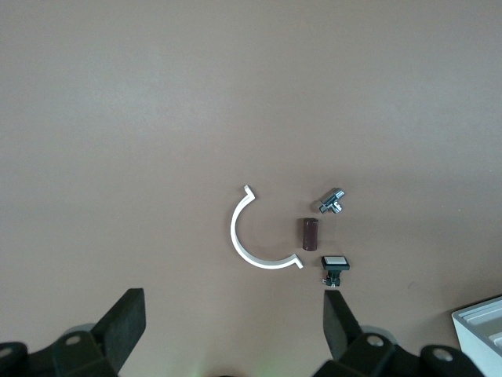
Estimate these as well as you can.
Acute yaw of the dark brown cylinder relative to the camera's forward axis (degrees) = 1
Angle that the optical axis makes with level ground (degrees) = 80
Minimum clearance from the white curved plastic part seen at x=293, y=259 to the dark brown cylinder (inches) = 0.8
